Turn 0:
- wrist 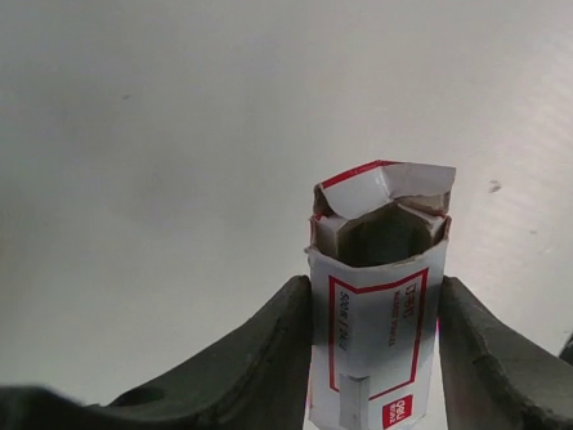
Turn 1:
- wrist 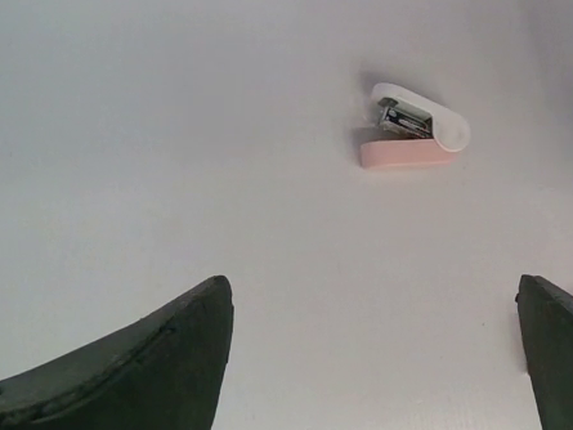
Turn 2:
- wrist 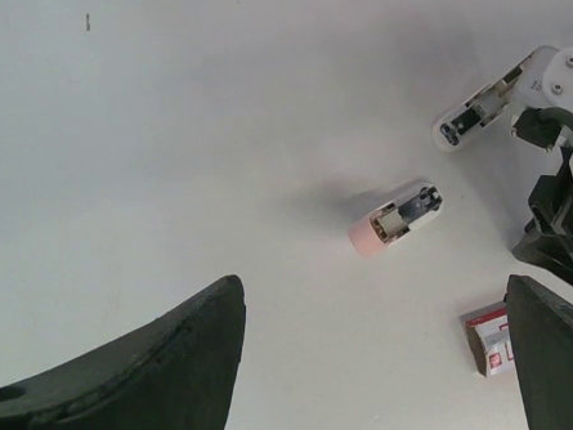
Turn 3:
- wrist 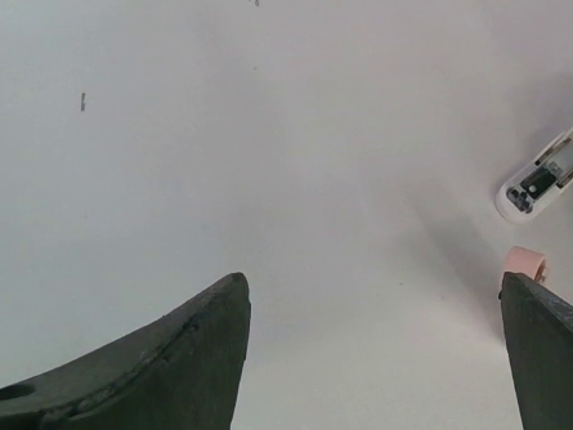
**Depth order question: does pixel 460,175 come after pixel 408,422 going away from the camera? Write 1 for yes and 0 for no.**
1

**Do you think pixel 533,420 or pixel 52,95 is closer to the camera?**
Pixel 533,420.

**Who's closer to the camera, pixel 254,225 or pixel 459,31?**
Pixel 254,225.

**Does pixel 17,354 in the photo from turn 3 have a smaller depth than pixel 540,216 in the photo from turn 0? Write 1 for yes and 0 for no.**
0

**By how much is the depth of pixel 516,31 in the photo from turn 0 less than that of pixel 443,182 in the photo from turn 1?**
15.1 centimetres.

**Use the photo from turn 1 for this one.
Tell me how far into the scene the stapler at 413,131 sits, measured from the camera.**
33.5 centimetres.

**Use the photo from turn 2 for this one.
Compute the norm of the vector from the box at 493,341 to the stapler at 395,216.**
11.1 centimetres.

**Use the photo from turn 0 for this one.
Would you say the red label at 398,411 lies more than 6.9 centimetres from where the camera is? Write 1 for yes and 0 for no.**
1

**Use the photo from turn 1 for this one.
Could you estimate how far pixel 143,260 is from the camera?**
31.5 centimetres.

